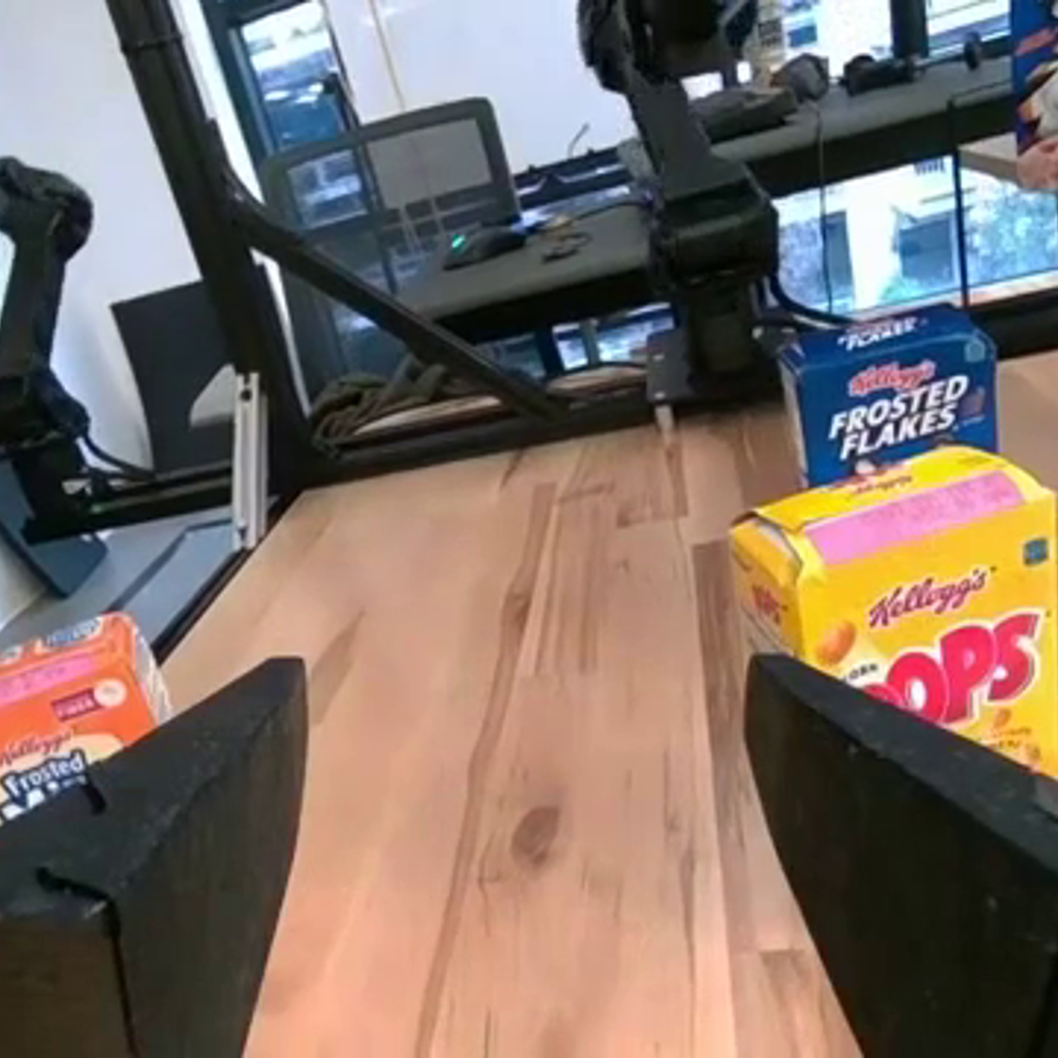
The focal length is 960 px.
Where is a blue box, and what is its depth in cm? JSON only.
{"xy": [889, 380], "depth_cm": 37.4}
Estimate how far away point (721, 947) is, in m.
0.29
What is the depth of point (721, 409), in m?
0.72
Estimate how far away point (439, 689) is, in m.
0.47
